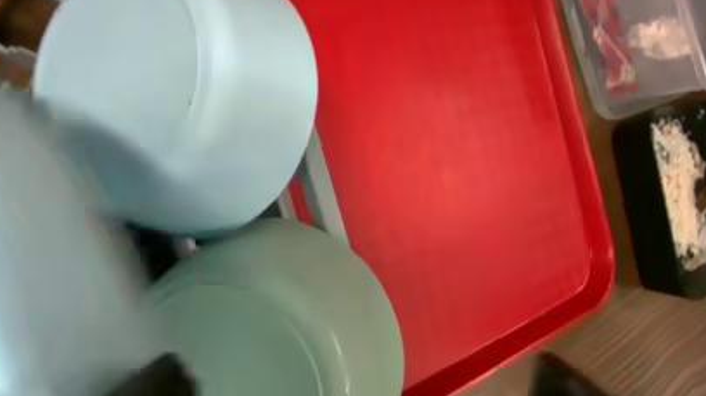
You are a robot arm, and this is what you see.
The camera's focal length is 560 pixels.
**Question:** Depth check: which is nearer the camera, the surface at column 177, row 80 or the surface at column 616, row 70?
Options: the surface at column 616, row 70 | the surface at column 177, row 80
**Answer:** the surface at column 177, row 80

**Question:** Depth check: which is nearer the camera, the surface at column 405, row 25 or the surface at column 582, row 293?
Options: the surface at column 582, row 293 | the surface at column 405, row 25
**Answer:** the surface at column 405, row 25

**Question:** Depth check: which is nearer the camera, the surface at column 147, row 97 or the surface at column 544, row 284?
Options: the surface at column 147, row 97 | the surface at column 544, row 284
**Answer:** the surface at column 147, row 97

**Question:** What's the distance to the surface at column 381, row 132 from the camera position?
Options: 71 centimetres | 38 centimetres | 131 centimetres
**Answer:** 38 centimetres

**Question:** What's the distance between the surface at column 582, row 293 and the surface at column 405, row 25?
Options: 27 centimetres | 15 centimetres
**Answer:** 27 centimetres

**Question:** Judging from the image, how far is the surface at column 381, row 132 from the surface at column 544, row 284?
Options: 10 centimetres | 36 centimetres | 19 centimetres
**Answer:** 19 centimetres

**Question:** Estimate the distance that separates the surface at column 147, row 97 and the surface at column 616, row 70.
Options: 167 centimetres | 44 centimetres | 86 centimetres | 23 centimetres
**Answer:** 44 centimetres

